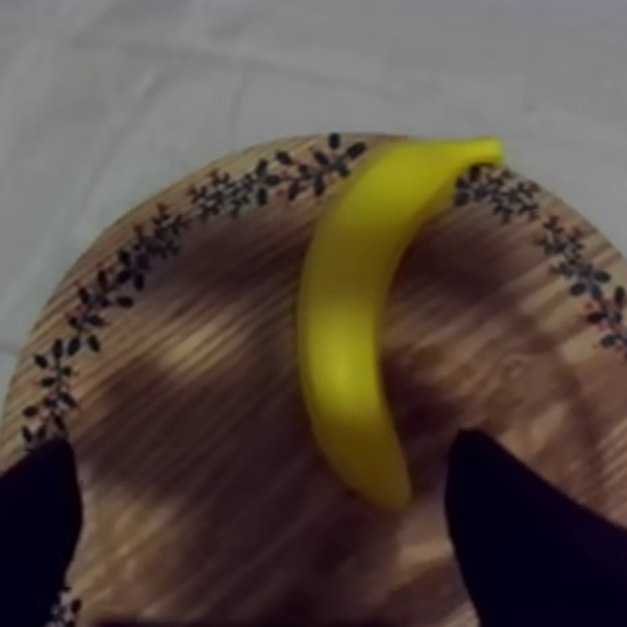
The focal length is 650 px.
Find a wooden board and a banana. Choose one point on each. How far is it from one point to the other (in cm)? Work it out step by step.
Wooden board: at (194, 384), depth ≈ 26.5 cm
Banana: at (346, 316), depth ≈ 22.7 cm
Gap in the image plane ≈ 6.5 cm
Depth gap = 26.5 − 22.7 = 3.8 cm
Straight-line distance = √(gap in the image plane² + depth gap²) = √(6.5² + 3.8²) = 7.5 cm
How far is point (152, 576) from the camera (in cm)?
25.6
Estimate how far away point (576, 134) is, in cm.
26.7
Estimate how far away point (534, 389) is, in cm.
24.9
